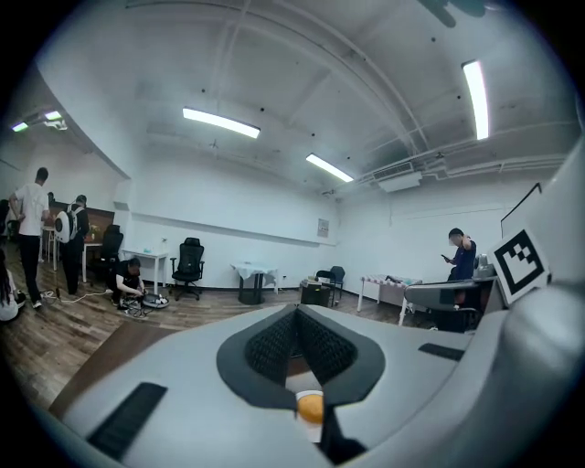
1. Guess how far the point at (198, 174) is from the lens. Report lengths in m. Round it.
2.8
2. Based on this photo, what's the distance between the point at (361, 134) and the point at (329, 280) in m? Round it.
3.7
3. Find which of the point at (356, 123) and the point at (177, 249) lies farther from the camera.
point at (177, 249)
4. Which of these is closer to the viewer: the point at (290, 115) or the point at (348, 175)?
point at (290, 115)
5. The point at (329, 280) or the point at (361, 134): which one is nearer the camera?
point at (361, 134)
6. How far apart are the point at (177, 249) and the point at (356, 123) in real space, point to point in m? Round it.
4.7
